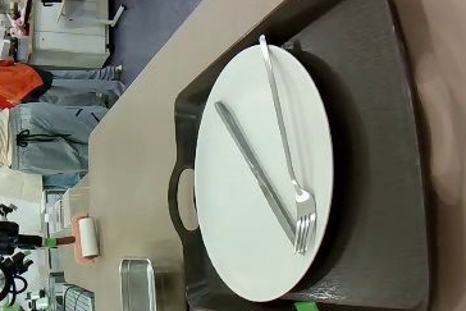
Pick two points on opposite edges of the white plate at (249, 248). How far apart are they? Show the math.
Physical size ≈ 23.2 cm
Edge pixels: (264, 65), (264, 300)
Size in the image = 300 − 65 = 235 px
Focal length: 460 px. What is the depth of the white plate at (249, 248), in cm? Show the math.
Distance = focal length × physical size / size in the image = 460 × 23.2 / 235 = 45.4 cm
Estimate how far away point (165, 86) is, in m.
0.753
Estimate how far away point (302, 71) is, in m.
0.382
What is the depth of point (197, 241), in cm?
60.9
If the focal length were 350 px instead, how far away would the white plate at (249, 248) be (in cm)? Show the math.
Distance = focal length × physical size / size in the image = 350 × 23.2 / 235 = 34.6 cm
